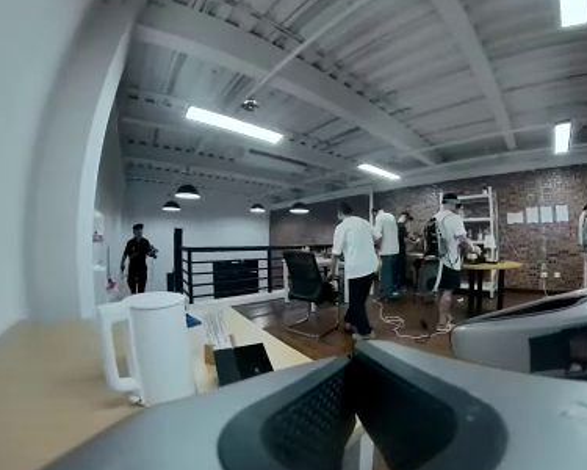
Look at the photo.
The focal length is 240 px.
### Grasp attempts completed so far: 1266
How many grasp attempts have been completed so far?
1266 grasp attempts

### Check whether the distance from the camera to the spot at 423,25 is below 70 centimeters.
no

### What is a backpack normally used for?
Carrying belongings on your back

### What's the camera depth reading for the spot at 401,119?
317 centimeters

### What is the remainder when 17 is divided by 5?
The remainder is 2.

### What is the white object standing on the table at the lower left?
A mug with a handle

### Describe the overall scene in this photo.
This is an indoor workspace with a pale beamed ceiling, bright strip lights and a brick-patterned wall. Several people are standing around in the background, with tables, shelves and an office chair nearby. Parts of the gripper fill the bottom of the view.

